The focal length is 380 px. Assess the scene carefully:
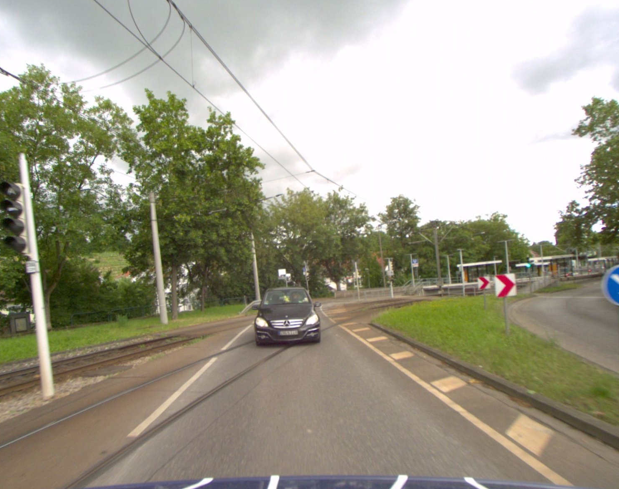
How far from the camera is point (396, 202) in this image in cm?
6326

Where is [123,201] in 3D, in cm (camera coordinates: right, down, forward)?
(-1128, -255, 2217)

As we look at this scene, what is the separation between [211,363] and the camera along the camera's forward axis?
834 cm

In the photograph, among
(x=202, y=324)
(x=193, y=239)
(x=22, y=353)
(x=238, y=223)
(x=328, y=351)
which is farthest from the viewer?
(x=238, y=223)

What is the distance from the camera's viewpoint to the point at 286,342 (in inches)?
369

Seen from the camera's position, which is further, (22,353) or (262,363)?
(22,353)

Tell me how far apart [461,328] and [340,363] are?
4.59 metres

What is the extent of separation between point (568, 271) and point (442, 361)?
54477 millimetres

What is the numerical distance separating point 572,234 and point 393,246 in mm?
32116

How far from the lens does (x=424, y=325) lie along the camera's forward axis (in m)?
12.8

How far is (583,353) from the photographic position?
905cm

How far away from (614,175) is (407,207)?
29949 millimetres

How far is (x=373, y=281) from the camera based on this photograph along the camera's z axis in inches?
2509

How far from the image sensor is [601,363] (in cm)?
799

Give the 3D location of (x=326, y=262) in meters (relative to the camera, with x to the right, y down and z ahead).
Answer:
(1.80, 2.42, 48.06)

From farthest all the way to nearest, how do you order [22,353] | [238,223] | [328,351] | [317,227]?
[317,227]
[238,223]
[22,353]
[328,351]

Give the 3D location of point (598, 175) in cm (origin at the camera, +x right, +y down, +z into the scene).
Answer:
(2122, -495, 3108)

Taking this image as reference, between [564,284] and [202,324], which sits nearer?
[202,324]

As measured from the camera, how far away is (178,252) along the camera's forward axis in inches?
853

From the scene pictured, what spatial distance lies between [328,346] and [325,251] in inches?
1386

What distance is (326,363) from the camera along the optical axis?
867 cm

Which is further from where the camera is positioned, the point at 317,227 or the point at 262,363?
the point at 317,227

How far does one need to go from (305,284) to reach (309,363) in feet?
123
